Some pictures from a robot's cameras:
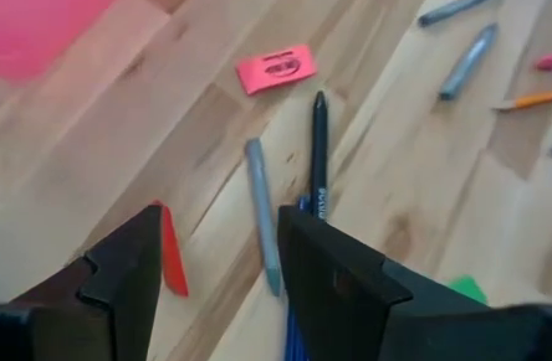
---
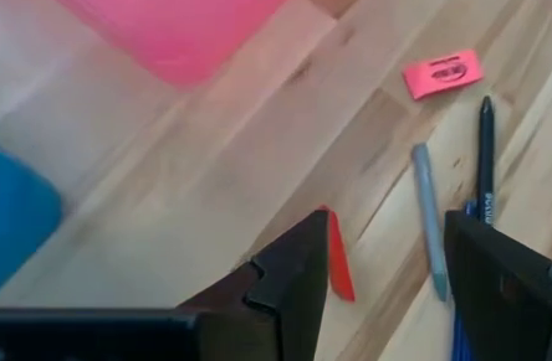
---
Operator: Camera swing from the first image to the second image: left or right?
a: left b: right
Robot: a: left
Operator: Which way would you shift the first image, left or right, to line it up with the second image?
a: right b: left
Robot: a: right
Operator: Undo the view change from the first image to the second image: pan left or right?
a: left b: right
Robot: b: right
